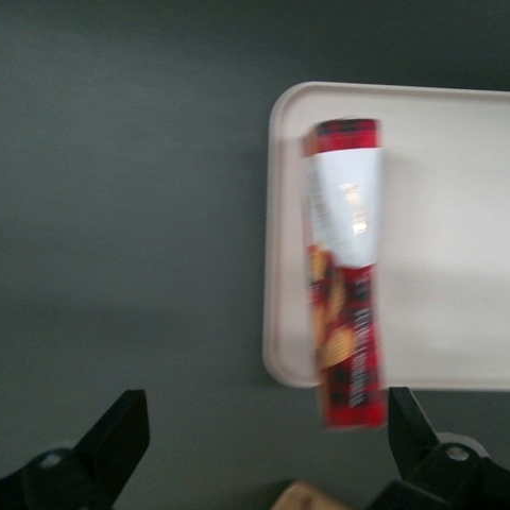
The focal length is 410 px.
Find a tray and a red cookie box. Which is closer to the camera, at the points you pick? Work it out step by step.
Tray: pixel (505, 235), depth ≈ 36.7 cm
Red cookie box: pixel (347, 272), depth ≈ 25.8 cm
Depths: 25.8 < 36.7
Closer: red cookie box
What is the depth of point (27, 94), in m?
0.329
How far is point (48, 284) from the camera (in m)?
0.356
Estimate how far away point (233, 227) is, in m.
0.354
